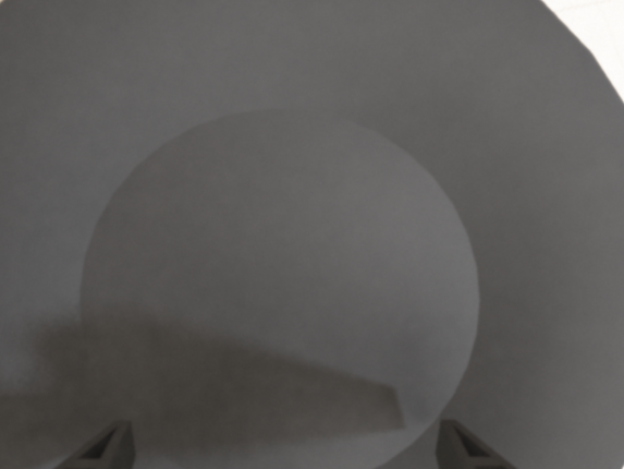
Query: What is the depth value of the plate at (296, 228)? Round it.
Result: approx. 12cm
Query: So which is further, the spot at (551, 115) or the spot at (297, 380)?
Result: the spot at (297, 380)
Query: Calculate the distance from the plate at (296, 228) to the spot at (551, 115). Round it.
Result: approx. 6cm
Query: How far are the spot at (576, 237) and the spot at (442, 118) from each other? Round it.
Result: approx. 4cm
Query: Find the real distance, not the image one, between the spot at (332, 82) and the spot at (40, 149). Round it.
Result: approx. 7cm
